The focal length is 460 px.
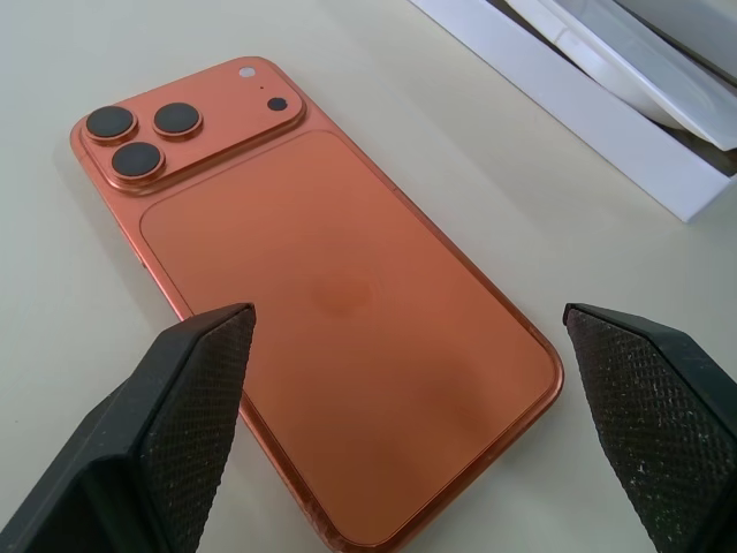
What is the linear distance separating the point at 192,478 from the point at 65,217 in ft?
0.433

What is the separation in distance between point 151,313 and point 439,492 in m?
0.099

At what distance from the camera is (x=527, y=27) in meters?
0.196

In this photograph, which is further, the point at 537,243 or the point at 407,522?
the point at 537,243

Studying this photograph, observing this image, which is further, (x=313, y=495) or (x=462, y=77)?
(x=462, y=77)

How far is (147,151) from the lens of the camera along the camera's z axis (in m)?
0.154

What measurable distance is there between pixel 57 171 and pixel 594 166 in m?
0.214

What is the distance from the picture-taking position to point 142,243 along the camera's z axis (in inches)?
5.56

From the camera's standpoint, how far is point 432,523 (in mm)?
112

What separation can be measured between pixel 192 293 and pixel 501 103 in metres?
0.157

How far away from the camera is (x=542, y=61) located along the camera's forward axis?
0.635ft

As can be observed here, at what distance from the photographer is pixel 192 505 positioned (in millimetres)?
67

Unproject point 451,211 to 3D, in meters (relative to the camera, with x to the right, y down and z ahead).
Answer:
(0.031, -0.025, 0.171)

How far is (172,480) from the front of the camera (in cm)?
6.2

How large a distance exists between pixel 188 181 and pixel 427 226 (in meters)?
0.084

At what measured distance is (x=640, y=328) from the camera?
77 mm

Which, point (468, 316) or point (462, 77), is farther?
point (462, 77)

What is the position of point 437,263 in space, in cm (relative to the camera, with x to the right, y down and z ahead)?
(2.2, -0.5, 14.9)

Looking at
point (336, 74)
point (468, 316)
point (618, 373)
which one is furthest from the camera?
point (336, 74)

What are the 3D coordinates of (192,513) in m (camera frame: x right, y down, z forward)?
(-0.026, 0.035, 0.067)

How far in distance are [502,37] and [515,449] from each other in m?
0.175

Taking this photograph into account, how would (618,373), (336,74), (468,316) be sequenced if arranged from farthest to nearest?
(336,74), (468,316), (618,373)

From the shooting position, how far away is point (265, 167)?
0.162m
